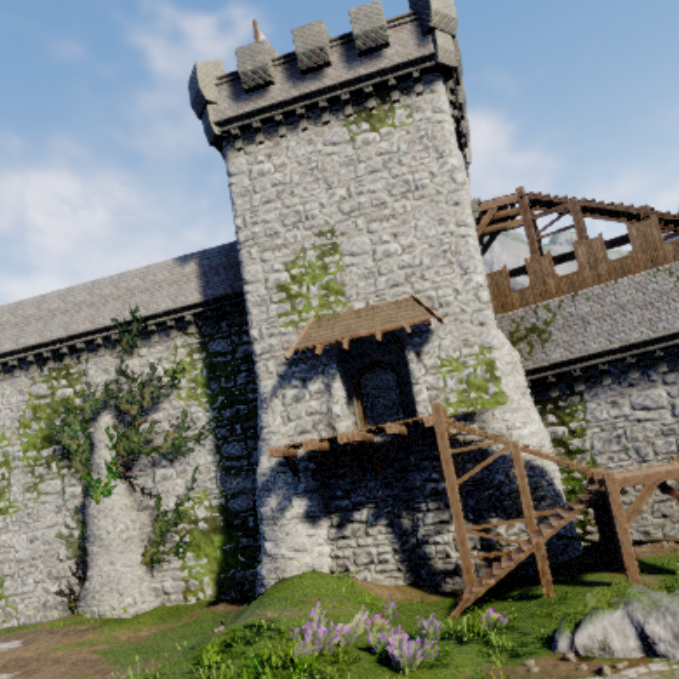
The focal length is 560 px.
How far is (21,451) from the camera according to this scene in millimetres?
29386

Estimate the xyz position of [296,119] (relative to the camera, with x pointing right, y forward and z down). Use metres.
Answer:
(-1.67, 25.22, -9.27)

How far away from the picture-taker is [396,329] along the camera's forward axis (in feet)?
71.4

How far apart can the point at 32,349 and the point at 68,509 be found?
27.4ft

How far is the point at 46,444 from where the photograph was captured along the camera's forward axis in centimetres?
2905

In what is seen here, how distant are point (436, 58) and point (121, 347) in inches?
766

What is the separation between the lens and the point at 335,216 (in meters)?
23.7

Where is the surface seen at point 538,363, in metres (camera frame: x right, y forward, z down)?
(8.09, 21.83, 0.95)

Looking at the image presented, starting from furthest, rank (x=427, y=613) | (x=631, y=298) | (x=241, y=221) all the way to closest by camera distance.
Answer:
1. (x=241, y=221)
2. (x=631, y=298)
3. (x=427, y=613)

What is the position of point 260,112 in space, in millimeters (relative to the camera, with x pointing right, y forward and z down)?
(-3207, 25308, -9521)

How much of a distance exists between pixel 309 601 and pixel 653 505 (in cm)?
1302

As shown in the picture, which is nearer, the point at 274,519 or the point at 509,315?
the point at 274,519

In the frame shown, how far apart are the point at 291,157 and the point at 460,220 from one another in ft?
25.8

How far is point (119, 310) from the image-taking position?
28.9 m

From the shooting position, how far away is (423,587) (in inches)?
743

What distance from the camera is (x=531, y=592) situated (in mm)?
15884

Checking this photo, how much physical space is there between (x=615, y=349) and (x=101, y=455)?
2338cm

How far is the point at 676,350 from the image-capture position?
19706mm

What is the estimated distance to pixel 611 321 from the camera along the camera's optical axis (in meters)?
20.6

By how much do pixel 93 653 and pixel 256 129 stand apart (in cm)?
2168

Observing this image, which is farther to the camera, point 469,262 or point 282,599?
point 469,262

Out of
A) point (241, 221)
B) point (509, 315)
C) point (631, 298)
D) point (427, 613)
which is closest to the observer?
point (427, 613)
